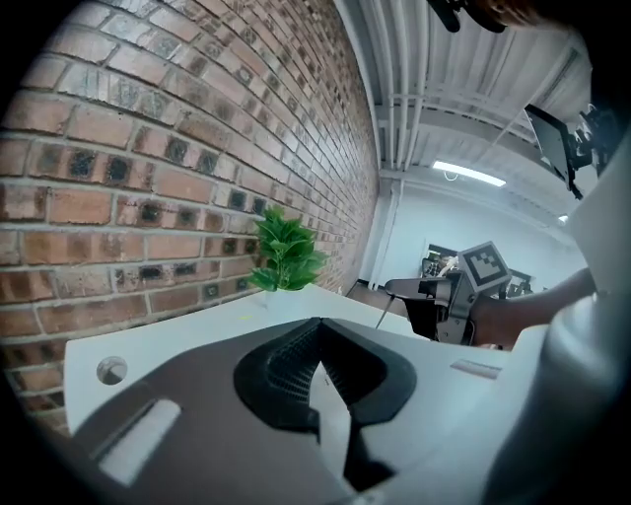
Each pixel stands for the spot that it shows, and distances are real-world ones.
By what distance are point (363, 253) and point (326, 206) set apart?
2.430 m

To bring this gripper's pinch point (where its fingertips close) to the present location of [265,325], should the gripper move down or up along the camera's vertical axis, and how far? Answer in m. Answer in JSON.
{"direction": "down", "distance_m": 0.141}

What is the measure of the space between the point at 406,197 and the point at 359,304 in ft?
10.436

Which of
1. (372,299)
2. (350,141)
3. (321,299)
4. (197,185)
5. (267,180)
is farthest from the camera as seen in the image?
(372,299)

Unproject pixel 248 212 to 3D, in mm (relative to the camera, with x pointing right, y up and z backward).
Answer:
(-186, 101, -379)

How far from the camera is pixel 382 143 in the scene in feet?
7.121

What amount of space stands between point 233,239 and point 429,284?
16.93 inches

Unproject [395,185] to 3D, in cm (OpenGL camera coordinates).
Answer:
(164.4, 132.3, -274.0)

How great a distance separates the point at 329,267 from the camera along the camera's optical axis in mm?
1181

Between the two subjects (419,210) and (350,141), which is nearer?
(350,141)

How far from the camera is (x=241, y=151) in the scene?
0.973 feet

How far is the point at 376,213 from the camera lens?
3.189 metres

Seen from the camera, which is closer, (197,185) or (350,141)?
(197,185)

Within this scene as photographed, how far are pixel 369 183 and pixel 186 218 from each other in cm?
205.7

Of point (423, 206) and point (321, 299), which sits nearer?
point (321, 299)

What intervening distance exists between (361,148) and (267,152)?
1157mm

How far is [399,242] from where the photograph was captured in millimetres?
2952

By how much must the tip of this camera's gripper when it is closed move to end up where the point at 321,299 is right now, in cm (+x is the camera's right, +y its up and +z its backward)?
(1.2, -14.8, -46.4)

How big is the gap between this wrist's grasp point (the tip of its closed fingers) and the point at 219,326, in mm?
312

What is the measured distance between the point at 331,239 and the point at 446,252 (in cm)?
307.5

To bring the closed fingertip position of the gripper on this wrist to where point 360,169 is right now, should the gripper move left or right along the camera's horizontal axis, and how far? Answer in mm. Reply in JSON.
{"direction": "right", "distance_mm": 404}

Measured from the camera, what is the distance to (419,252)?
9.195 feet

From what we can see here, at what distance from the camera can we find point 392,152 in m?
1.920

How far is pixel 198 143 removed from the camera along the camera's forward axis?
207mm

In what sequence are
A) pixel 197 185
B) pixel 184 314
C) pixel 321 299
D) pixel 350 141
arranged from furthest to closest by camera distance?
pixel 350 141 → pixel 321 299 → pixel 184 314 → pixel 197 185

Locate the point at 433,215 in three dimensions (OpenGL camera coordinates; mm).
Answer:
(2490, 724, -2656)

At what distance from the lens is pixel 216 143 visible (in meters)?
0.239
